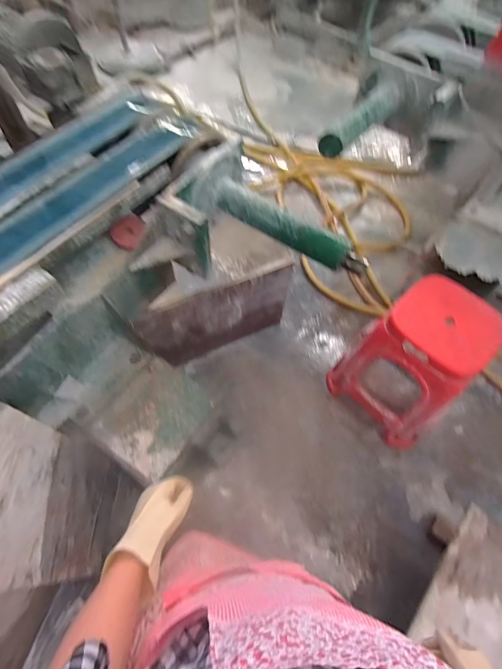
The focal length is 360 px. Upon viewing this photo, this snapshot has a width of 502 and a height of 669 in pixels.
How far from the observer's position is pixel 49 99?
3.292ft

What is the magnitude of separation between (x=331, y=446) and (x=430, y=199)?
5.027 ft

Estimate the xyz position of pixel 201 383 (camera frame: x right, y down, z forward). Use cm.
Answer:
(-18.6, 18.4, 133.5)

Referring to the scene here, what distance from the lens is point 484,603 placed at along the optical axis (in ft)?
2.885

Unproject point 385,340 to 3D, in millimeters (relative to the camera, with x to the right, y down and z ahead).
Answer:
(408, 19, 1078)

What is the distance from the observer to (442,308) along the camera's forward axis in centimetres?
103.6

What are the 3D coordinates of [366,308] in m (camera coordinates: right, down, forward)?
(0.503, -0.112, 1.550)

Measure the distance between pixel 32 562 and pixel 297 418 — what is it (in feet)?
2.886

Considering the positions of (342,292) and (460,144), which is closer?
(460,144)

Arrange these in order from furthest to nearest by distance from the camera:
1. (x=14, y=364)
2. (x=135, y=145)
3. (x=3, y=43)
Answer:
(x=3, y=43)
(x=135, y=145)
(x=14, y=364)

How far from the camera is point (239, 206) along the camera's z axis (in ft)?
3.143

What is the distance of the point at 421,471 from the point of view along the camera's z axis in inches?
49.49

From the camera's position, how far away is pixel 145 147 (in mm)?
861

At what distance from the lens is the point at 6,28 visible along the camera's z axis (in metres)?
0.972

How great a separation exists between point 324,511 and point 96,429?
0.779 metres

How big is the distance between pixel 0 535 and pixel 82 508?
1.102ft

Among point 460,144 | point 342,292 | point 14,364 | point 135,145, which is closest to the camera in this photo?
point 14,364

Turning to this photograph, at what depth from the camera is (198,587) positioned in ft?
1.452

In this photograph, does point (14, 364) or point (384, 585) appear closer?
point (14, 364)

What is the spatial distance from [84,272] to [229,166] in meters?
0.486

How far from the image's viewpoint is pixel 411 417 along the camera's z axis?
45.87 inches

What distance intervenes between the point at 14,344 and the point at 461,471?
1.441 metres

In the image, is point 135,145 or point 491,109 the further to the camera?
point 491,109
